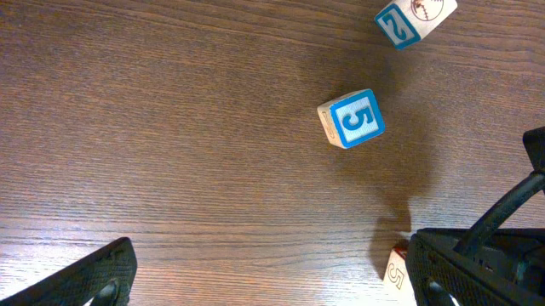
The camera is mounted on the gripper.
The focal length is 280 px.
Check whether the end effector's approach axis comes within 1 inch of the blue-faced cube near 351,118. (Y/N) N.
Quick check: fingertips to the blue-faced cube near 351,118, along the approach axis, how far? Approx. 3.8 inches.
